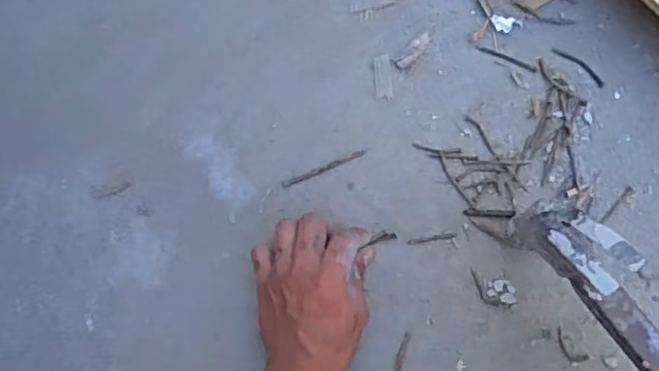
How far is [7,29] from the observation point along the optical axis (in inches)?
21.19

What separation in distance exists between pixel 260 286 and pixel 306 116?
0.465 ft

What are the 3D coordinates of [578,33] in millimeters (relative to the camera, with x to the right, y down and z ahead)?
(190, -116, 450)

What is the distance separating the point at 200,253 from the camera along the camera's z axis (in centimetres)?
49.0

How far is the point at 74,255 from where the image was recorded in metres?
0.502

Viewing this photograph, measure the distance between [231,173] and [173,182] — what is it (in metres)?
0.049

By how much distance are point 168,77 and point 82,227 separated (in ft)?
0.477

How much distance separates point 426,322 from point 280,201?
0.146 meters

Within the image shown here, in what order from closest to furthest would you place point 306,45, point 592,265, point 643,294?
point 592,265
point 643,294
point 306,45

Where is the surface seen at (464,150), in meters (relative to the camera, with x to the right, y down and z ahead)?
(0.103, -0.027, 0.457)

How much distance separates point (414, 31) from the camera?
0.470 metres

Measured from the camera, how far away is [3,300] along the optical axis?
1.667 ft

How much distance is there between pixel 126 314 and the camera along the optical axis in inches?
19.50

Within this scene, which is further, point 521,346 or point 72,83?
point 72,83

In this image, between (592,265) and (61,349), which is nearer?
(592,265)

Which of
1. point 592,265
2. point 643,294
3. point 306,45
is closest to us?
point 592,265

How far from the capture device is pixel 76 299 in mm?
500

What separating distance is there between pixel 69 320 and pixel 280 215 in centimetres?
19.7

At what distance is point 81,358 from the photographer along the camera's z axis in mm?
495

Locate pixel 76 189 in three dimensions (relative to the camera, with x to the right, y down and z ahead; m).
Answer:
(-0.215, 0.003, 0.509)

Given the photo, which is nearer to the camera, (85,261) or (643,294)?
(643,294)

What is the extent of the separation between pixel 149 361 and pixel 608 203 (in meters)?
0.376

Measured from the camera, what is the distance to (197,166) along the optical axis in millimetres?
492
